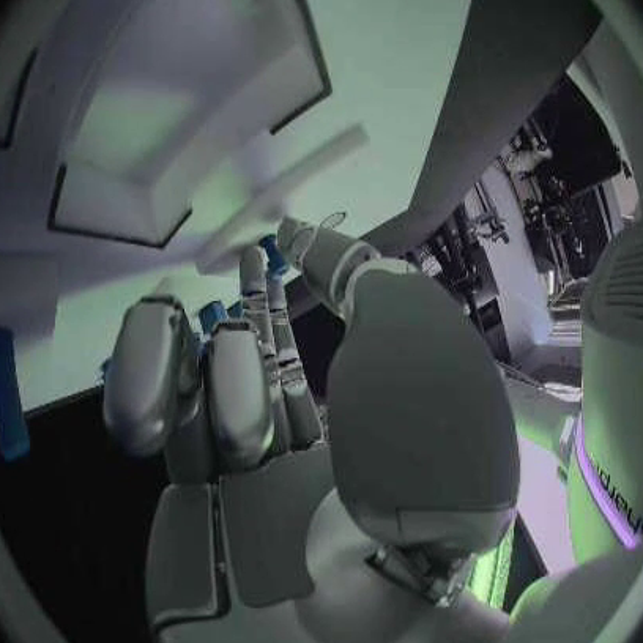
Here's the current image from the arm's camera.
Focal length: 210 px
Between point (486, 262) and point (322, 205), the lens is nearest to point (322, 205).
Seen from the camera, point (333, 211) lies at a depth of 15 cm.
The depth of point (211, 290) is 15 cm.
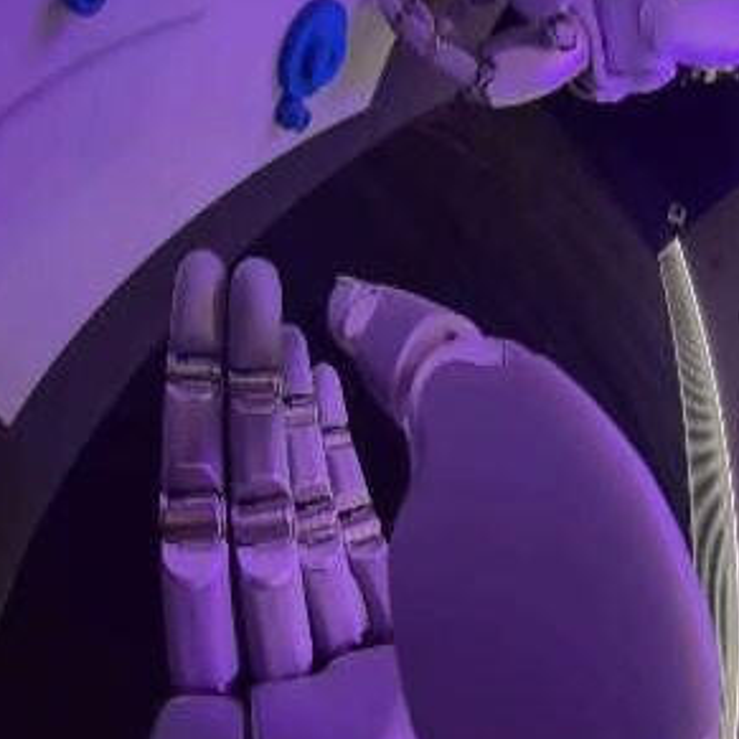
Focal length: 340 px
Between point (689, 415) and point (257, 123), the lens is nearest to point (257, 123).
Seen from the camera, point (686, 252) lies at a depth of 196 cm.
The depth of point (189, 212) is 20 cm.
